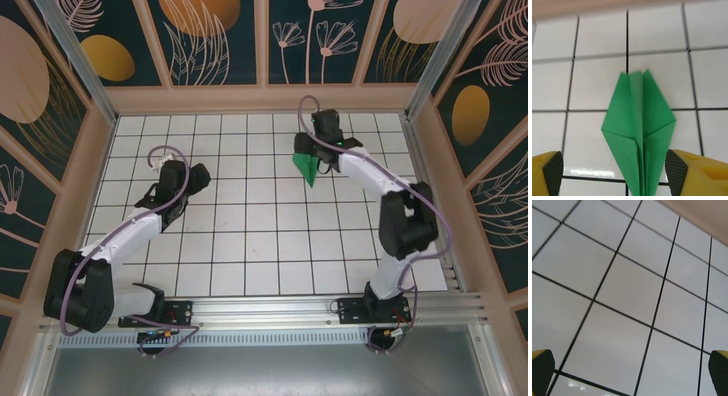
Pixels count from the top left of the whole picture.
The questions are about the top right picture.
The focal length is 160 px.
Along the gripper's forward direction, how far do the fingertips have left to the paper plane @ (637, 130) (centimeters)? 11.1 cm or so.
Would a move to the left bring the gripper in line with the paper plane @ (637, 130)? no
